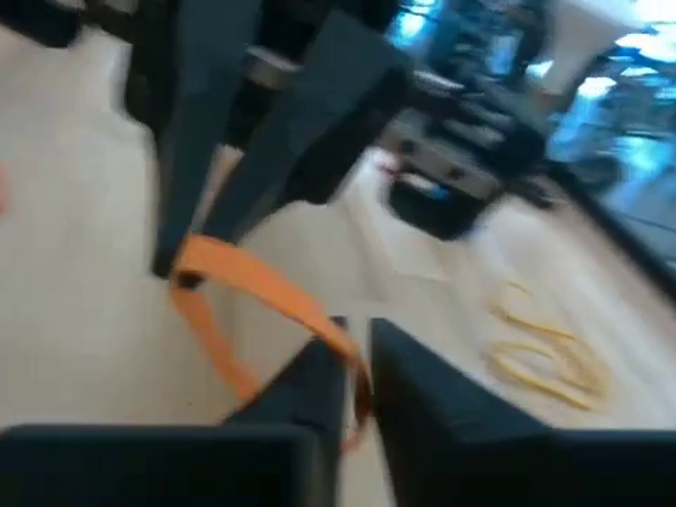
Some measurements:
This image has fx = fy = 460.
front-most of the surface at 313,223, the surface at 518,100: surface at 518,100
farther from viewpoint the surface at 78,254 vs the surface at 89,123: surface at 89,123
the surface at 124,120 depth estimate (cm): 27.0
